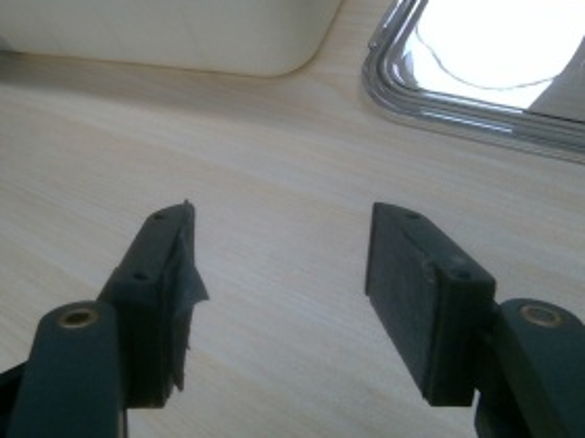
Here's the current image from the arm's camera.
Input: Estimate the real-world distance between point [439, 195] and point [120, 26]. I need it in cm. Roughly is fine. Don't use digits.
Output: Nineteen centimetres.
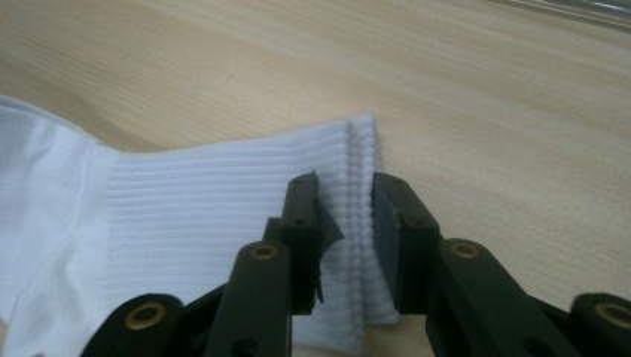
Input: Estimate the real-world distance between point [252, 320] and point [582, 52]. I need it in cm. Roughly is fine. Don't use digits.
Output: Fourteen centimetres.
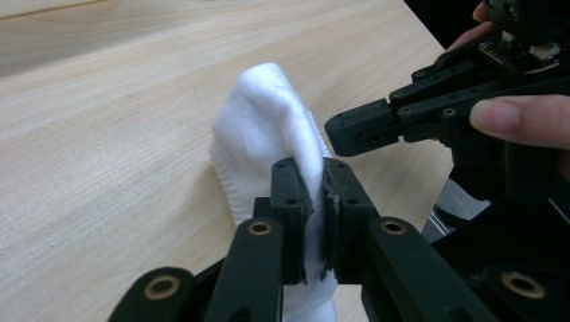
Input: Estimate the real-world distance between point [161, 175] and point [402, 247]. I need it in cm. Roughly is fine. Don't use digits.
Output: Twelve centimetres.
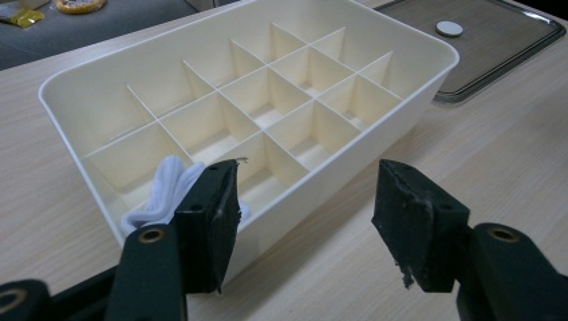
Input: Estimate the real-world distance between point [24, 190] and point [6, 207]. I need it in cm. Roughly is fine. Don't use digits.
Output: Two centimetres.
